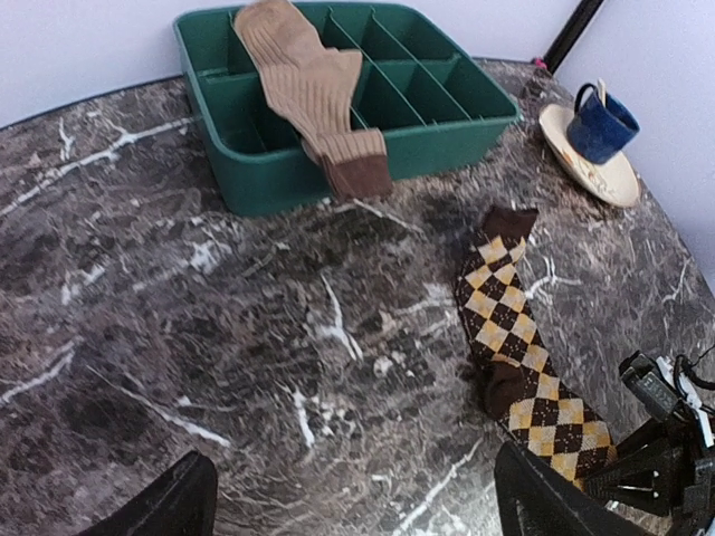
Operator: If a plan requires the sock at x=527, y=399 to be right of the gripper in the camera view, is that requirement met?
Robot: Yes
Operator: Suppose the sock at x=527, y=399 gets nudged to the left in the picture; would it end up more centred?
Robot: Yes
